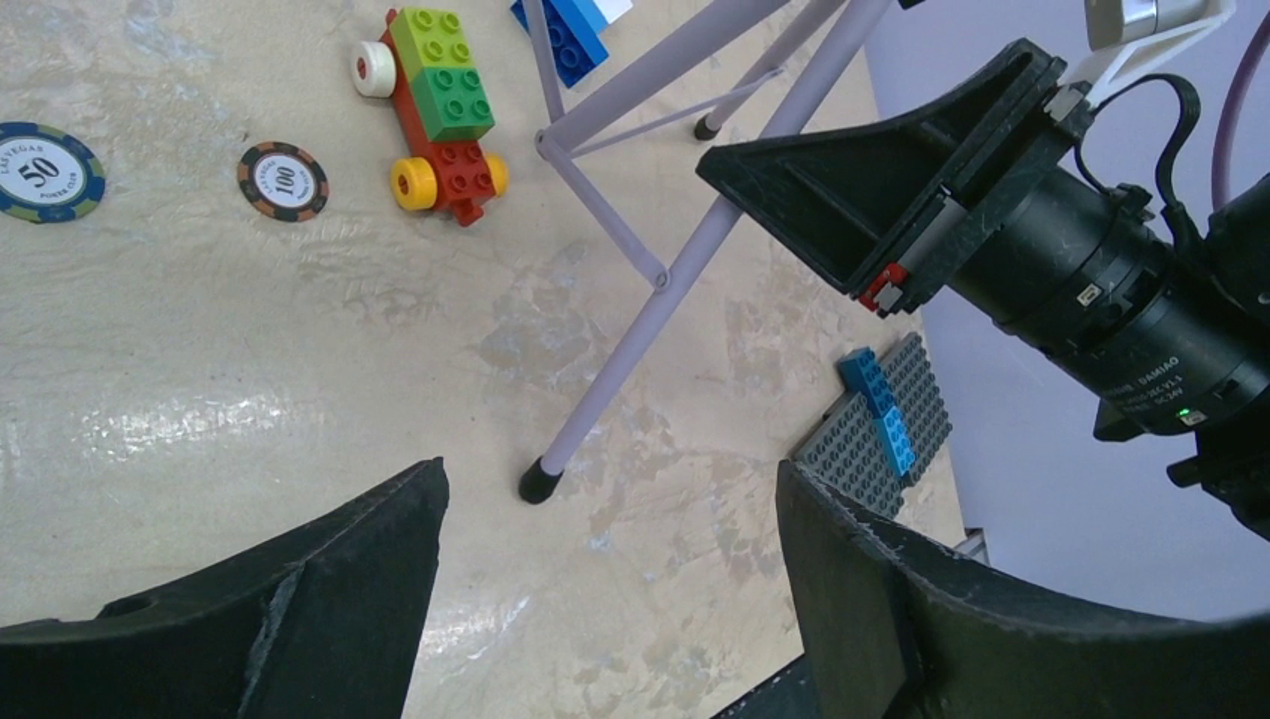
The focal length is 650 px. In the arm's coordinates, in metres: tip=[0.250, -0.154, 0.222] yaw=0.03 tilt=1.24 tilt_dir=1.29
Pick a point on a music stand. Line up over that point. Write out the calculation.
Music stand: at (629, 337)
Where the gripper would land: (320, 509)
Error right in the picture ≈ 0.101 m
Error up in the picture ≈ 0.082 m
Picture right, in the arm's axes = (cos(yaw), sin(yaw)) = (cos(0.03), sin(0.03)) = (1.000, 0.030)
Picture up, in the arm's axes = (-sin(yaw), cos(yaw)) = (-0.030, 1.000)
Move = error right × picture right + error up × picture up = 0.101 × (1.000, 0.030) + 0.082 × (-0.030, 1.000) = (0.099, 0.085) m
New position = tip + move = (0.250, -0.154) + (0.099, 0.085) = (0.349, -0.069) m
Distance to move = √(0.099² + 0.085²) = 0.130 m
Already lined up (within 0.02 m)? 0.130 ≥ 0.02, so no
